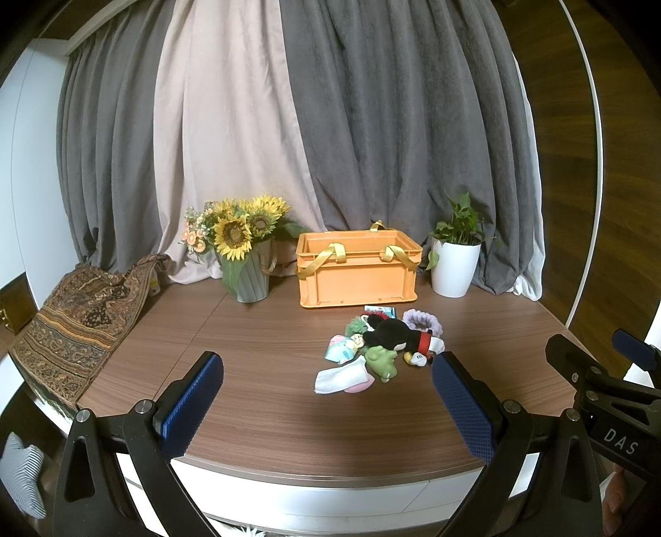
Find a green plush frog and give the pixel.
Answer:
(382, 359)

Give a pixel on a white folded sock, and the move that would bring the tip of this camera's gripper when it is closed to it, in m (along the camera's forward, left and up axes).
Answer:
(341, 376), offset (0.230, -0.020, -0.108)

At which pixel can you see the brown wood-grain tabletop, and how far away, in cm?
(256, 397), 36.6 cm

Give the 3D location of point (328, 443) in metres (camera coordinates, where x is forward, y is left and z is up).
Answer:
(0.292, 0.000, -0.217)

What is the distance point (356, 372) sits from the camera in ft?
1.17

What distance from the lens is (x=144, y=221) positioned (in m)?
0.71

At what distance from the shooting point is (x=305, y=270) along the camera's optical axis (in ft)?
1.82

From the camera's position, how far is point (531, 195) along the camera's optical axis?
49.2 centimetres

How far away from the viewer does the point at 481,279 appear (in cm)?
68.2

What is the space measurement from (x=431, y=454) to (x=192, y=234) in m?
0.59

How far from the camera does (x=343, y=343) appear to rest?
1.381ft

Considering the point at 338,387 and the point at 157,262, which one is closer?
the point at 338,387

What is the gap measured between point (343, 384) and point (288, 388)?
96mm

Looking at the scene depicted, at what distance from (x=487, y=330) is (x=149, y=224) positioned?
1062 millimetres

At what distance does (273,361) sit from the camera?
44.5 cm

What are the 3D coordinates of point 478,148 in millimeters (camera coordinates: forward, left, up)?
(523, -398, 350)

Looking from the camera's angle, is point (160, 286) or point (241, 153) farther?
point (160, 286)

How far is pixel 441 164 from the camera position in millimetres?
624

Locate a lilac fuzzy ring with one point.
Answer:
(424, 321)

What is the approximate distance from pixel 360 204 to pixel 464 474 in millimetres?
662
